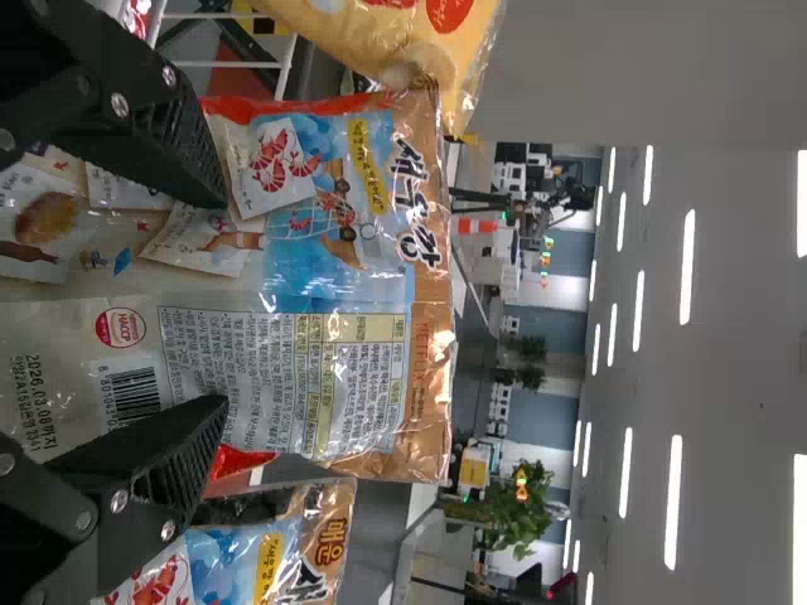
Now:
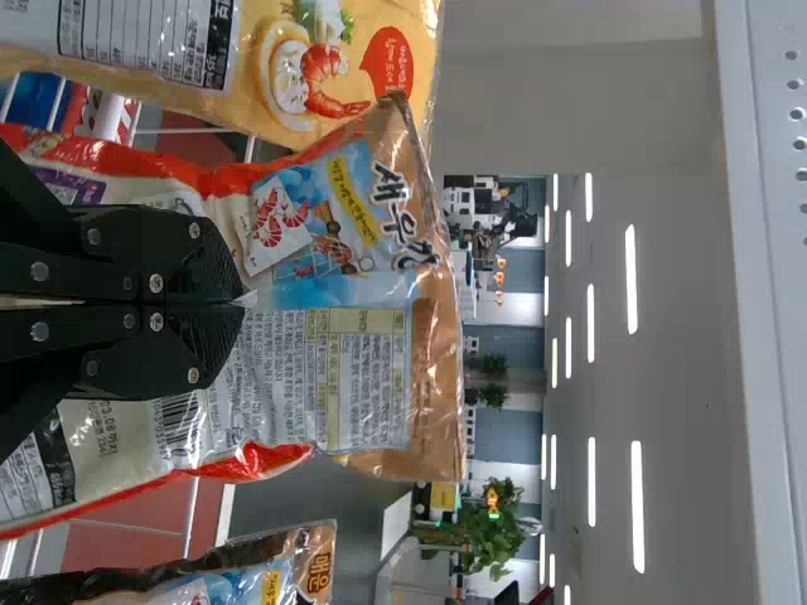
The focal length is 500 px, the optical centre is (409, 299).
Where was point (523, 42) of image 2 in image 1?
out of view
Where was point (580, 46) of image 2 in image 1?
[659, 2]
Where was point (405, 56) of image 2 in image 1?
out of view
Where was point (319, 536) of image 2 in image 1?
[334, 497]
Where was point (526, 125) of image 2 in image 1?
[590, 91]
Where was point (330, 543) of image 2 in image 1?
[348, 507]
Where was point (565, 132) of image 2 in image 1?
[632, 101]
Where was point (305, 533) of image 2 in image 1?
[318, 492]
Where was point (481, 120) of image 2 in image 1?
[541, 84]
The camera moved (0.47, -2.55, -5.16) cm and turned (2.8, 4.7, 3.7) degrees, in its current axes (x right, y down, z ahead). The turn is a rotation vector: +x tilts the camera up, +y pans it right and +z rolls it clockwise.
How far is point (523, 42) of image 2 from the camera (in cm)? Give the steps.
In image 1: out of view, so can't triangulate
Depth by eye: about 163.6 cm
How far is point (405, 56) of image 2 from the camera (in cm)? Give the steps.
In image 1: out of view, so can't triangulate
Depth by eye: about 26.2 cm
